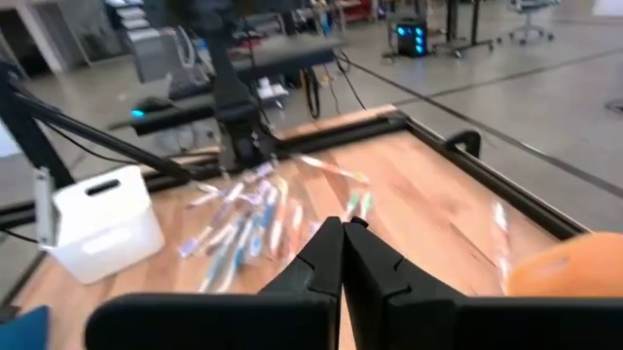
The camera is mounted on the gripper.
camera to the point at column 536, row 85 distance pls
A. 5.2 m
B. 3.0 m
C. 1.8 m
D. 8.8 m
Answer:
B. 3.0 m
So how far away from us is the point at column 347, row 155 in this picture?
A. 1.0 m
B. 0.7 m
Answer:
B. 0.7 m
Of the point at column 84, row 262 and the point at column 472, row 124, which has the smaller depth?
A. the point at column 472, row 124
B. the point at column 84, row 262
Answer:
B. the point at column 84, row 262
